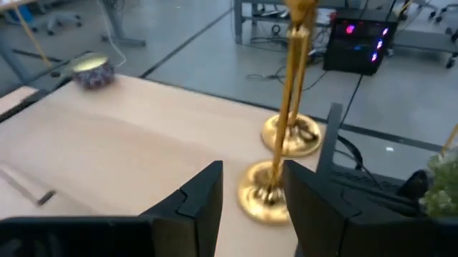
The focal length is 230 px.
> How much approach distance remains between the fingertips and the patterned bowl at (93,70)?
roughly 0.25 m
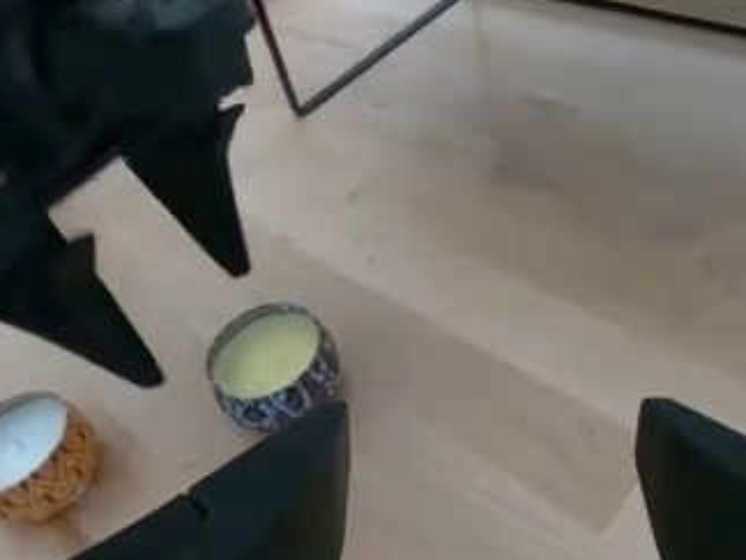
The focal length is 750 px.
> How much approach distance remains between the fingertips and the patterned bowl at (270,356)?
roughly 0.23 m
